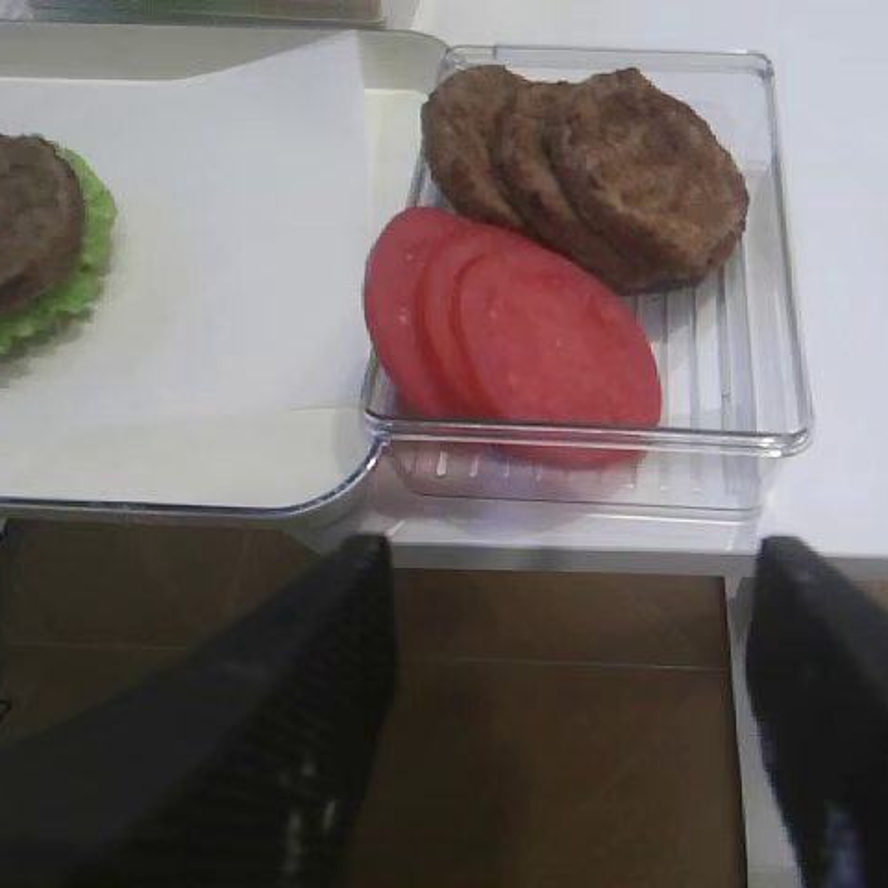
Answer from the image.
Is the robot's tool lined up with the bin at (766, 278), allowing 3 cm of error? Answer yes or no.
no
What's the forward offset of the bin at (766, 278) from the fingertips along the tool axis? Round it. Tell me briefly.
The gripper's remaining advance to be level with the bin at (766, 278) is 25 cm.
